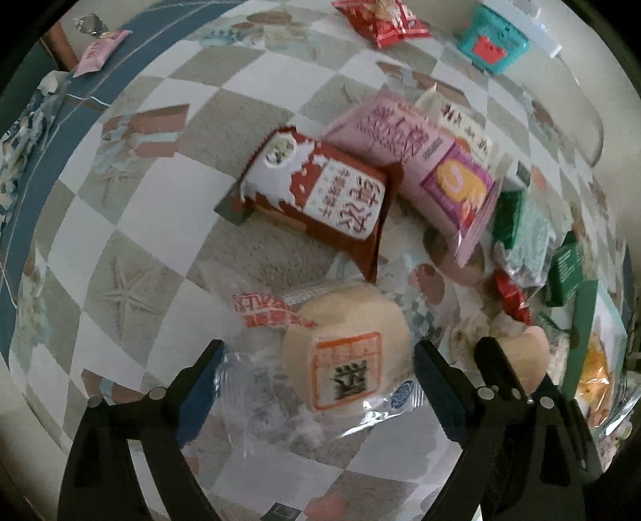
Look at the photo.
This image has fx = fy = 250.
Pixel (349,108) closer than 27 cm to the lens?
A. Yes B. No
A
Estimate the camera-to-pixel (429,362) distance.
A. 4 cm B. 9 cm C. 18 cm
B
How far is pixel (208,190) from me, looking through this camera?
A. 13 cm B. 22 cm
A
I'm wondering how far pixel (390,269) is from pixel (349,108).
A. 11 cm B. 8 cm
A
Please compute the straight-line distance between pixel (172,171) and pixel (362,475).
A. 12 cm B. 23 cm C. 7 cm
B
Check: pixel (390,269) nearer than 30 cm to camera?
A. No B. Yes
B
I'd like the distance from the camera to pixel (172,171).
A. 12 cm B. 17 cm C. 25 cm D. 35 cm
A
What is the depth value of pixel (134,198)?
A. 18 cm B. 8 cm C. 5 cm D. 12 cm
D
